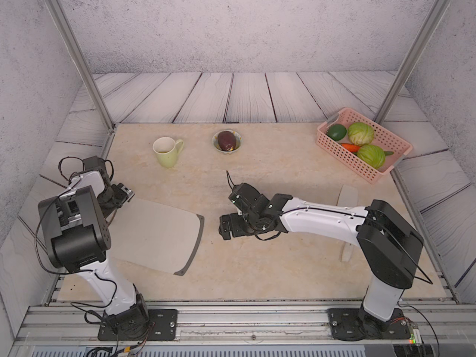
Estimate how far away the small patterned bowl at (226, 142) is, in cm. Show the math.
Actual span ≈ 11.6 cm
Edges: (212, 142), (241, 142)
Span in the image = 241 - 212 = 29 px
Focal length ≈ 280 px
Distance from the camera = focal length * actual span / span in the image = 280 * 11.6 / 29 = 112.0 cm
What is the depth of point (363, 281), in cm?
81.9
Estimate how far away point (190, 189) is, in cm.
102.4
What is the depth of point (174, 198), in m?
1.004
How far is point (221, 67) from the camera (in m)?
1.067
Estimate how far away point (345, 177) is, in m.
1.055
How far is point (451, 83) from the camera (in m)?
0.856
